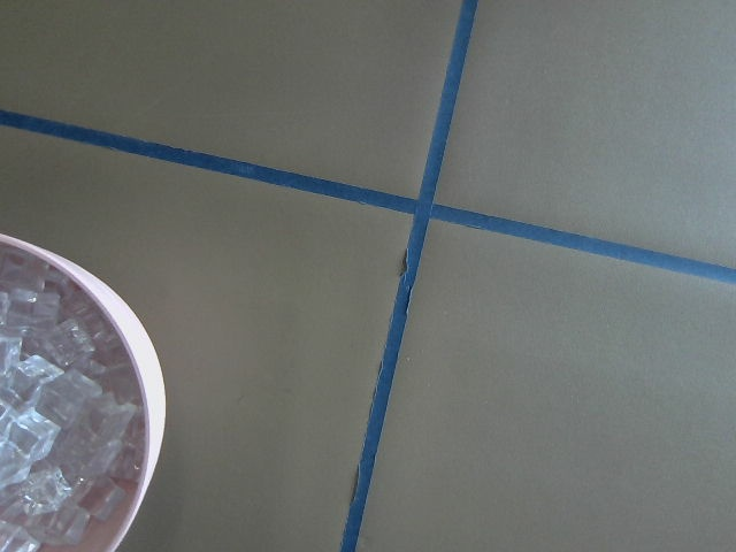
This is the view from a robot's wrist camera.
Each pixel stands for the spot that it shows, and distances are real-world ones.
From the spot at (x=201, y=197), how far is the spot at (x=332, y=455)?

The spot at (x=201, y=197) and the spot at (x=332, y=455) are 7.7 inches apart.

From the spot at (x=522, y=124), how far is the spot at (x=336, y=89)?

The spot at (x=522, y=124) and the spot at (x=336, y=89) are 5.0 inches apart.

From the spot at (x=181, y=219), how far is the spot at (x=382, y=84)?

The spot at (x=181, y=219) and the spot at (x=382, y=84) are 6.4 inches apart.

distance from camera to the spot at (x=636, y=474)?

The distance from the camera to the spot at (x=636, y=474) comes out to 14.4 inches.

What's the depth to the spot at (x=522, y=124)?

The spot at (x=522, y=124) appears at a camera distance of 14.0 inches.

